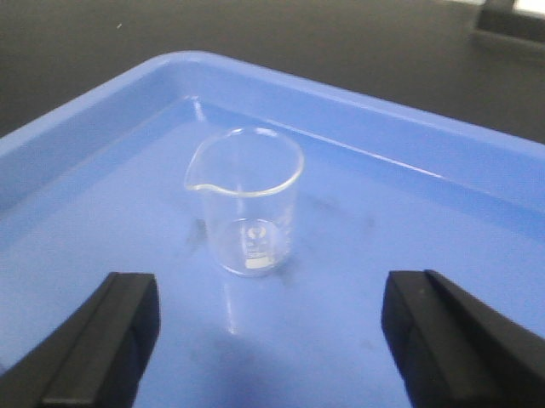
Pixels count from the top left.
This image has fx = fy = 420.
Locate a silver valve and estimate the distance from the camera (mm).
can't see any silver valve
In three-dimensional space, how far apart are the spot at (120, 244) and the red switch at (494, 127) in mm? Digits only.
not in frame
The blue plastic tray at (102, 110) is how far from the camera in mm? Digits only.
281
Quick one: the spot at (64, 392) or the spot at (524, 98), which is farther out from the camera?
spot at (524, 98)
